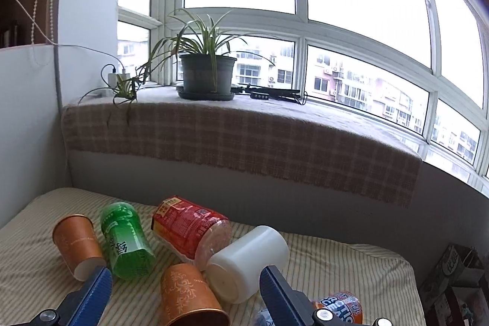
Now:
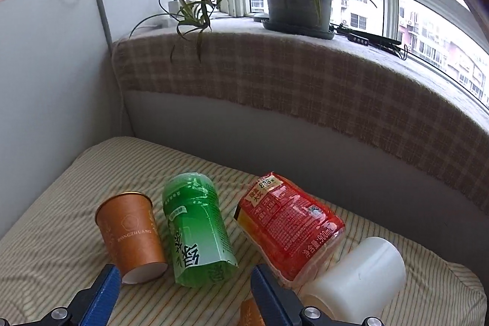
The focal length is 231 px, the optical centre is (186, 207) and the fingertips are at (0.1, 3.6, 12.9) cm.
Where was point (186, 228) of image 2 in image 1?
[118, 233]
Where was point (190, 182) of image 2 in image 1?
[119, 206]
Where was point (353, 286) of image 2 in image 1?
[241, 254]
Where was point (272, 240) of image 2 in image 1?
[176, 234]
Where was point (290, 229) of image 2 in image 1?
[185, 224]
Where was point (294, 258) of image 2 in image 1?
[190, 241]
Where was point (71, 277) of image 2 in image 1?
[31, 284]
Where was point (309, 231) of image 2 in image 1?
[198, 222]
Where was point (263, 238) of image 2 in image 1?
[171, 235]
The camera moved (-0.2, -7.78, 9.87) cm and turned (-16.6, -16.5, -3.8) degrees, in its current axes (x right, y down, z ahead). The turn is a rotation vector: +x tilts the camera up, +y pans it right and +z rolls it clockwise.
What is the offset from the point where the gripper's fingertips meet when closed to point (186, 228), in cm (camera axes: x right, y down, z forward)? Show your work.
Match in image 1: (118, 233)
Lens distortion: small
Without the rotation = (118, 233) rotated by (16.6, 16.5, 3.8) degrees = (187, 163)
Disparity in y = 163 - 228 = -65 px
Pixels from centre = 163 - 207 = -44 px
Depth = (focal length · move down - pixels from centre · move ahead) / disparity = (231 · (-7.78) - (-44) · 9.87) / (-65) = (-1797.18 - (-434.28)) / (-65) = -1362.9 / (-65) = 21.0 cm
Right of the camera = (x - centre x) · depth / focal length = (186 - 186) · 21.0 / 231 = 0.0 cm
Down from the camera = (y - centre y) · depth / focal length = (228 - 207) · 21.0 / 231 = 1.9 cm
From the fingertips = (right, down, depth) - fingertips = (0.0, 1.9, 21.0) - (0.1, 3.6, 12.9) = (-0.1, -1.7, 8.1) cm
Is that point where the fingertips would close? no
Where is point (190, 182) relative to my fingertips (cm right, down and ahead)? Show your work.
Match in image 1: (119, 206)
Lens distortion: small
Without the rotation = (119, 206) rotated by (16.6, 16.5, 3.8) degrees = (189, 136)
Disparity in y = 136 - 182 = -46 px
Pixels from centre = 136 - 207 = -71 px
Depth = (focal length · move down - pixels from centre · move ahead) / disparity = (231 · (-7.78) - (-71) · 9.87) / (-46) = (-1797.18 - (-700.77)) / (-46) = -1096.41 / (-46) = 23.8 cm
Right of the camera = (x - centre x) · depth / focal length = (190 - 186) · 23.8 / 231 = 0.4 cm
Down from the camera = (y - centre y) · depth / focal length = (182 - 207) · 23.8 / 231 = -2.6 cm
From the fingertips = (right, down, depth) - fingertips = (0.4, -2.6, 23.8) - (0.1, 3.6, 12.9) = (0.3, -6.2, 10.9) cm
Is that point where the fingertips would close? no
